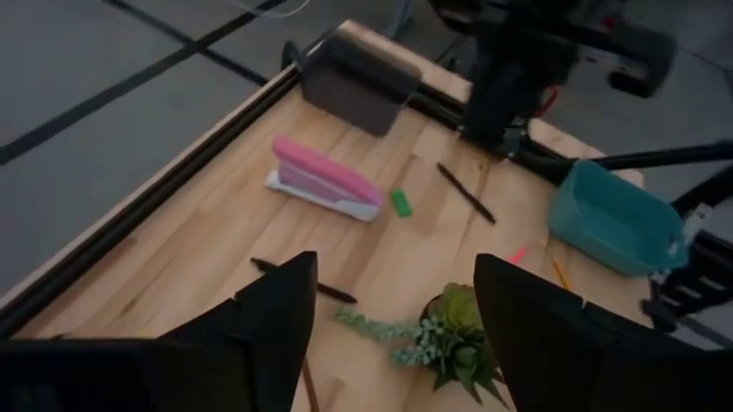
Input: Point (x=455, y=151) to point (x=633, y=192), how far, in millimetres? Answer in JSON.
Output: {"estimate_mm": 324}
Input: closest to cam between point (x=633, y=192) and point (x=41, y=200)? Answer in JSON.
Output: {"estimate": "point (x=633, y=192)"}
Input: distance camera point (x=118, y=251)
(Unit: millimetres) Answer in JSON.
Output: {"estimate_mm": 439}
Input: i need the depth for point (x=455, y=151)
(Unit: millimetres) Answer in JSON.
Output: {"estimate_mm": 703}
Input: What's the depth of point (x=251, y=139) in this frame, in millimetres? Answer in JSON.
Output: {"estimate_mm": 589}
Input: In terms of depth, which comes first from the camera: point (x=111, y=74) or point (x=690, y=307)? Answer in JSON.
Output: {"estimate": "point (x=690, y=307)"}
